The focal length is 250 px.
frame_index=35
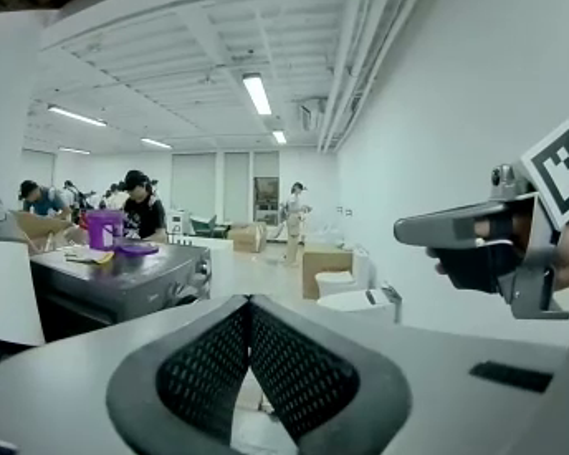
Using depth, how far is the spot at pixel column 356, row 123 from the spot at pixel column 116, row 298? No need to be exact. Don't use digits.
three hundred ninety-five centimetres
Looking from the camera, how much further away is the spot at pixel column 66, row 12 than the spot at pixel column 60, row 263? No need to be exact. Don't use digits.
thirty-one centimetres
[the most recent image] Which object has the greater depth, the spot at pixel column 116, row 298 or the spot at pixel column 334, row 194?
the spot at pixel column 334, row 194
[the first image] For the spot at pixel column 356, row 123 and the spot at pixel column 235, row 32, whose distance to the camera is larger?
the spot at pixel column 356, row 123
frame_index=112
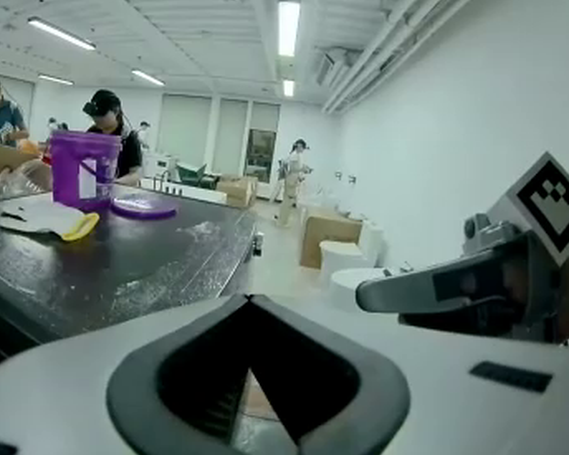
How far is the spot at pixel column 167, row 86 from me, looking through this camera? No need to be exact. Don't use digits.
three hundred ninety-nine centimetres
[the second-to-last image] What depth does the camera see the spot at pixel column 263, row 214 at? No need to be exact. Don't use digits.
five hundred twenty-one centimetres
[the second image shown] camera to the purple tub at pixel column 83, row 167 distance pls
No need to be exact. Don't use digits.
forty centimetres
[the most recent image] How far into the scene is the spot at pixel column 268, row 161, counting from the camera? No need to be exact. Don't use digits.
four hundred sixty-four centimetres
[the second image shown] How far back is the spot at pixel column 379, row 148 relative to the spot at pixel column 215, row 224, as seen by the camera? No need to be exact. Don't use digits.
two hundred sixty-one centimetres
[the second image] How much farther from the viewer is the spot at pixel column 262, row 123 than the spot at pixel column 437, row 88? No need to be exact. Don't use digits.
two hundred sixty-three centimetres
